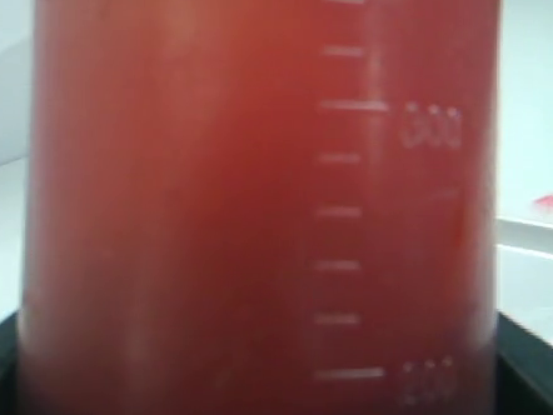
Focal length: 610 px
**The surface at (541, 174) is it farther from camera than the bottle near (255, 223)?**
yep

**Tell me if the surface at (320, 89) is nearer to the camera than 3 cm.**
nope

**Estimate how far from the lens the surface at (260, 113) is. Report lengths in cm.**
6.8

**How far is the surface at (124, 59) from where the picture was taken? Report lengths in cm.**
6.9

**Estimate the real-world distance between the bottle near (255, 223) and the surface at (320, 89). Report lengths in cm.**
1.7

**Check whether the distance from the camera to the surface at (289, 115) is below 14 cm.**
yep

